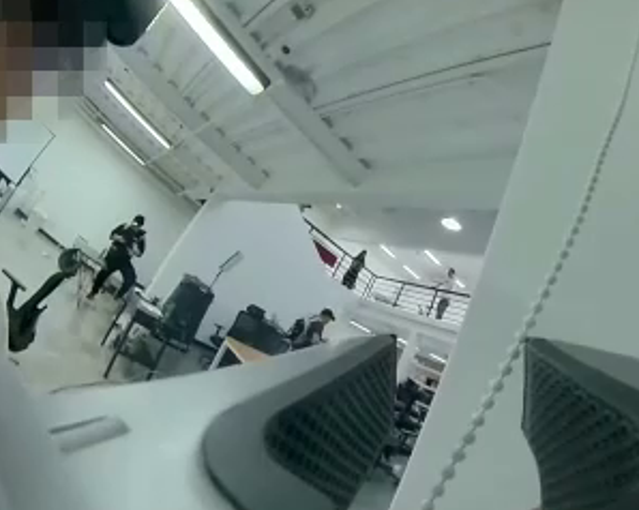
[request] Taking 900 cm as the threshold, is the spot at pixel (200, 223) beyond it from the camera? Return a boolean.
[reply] false
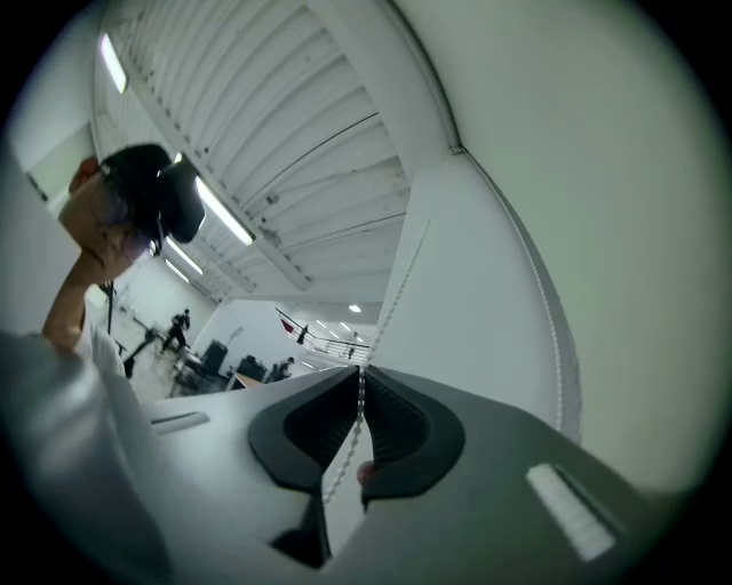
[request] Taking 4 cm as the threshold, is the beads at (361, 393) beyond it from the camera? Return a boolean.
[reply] true
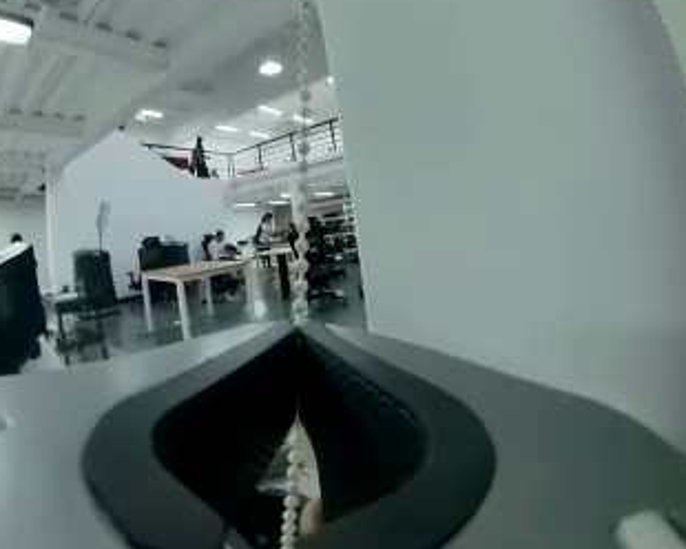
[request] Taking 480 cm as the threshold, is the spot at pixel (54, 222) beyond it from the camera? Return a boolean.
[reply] false
